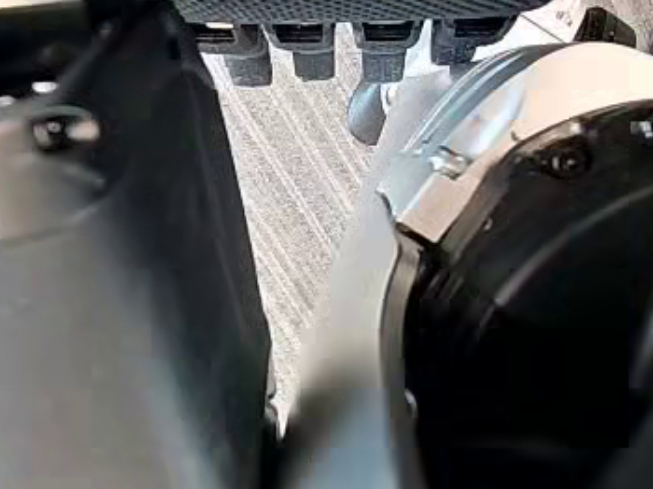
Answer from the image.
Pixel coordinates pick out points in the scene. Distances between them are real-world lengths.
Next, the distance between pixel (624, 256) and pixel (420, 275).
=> Around 1.1 inches.
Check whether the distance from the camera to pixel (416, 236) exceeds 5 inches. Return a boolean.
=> False
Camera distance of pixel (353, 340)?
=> Close to 3.0 inches.
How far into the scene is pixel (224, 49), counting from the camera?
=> The camera is 4.4 inches from pixel (224, 49).
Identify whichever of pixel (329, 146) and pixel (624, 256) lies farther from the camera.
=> It would be pixel (329, 146).
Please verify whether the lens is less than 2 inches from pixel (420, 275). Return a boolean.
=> False
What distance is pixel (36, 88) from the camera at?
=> Roughly 2.0 inches from the viewpoint.
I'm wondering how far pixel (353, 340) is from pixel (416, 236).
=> 1.0 inches or so.
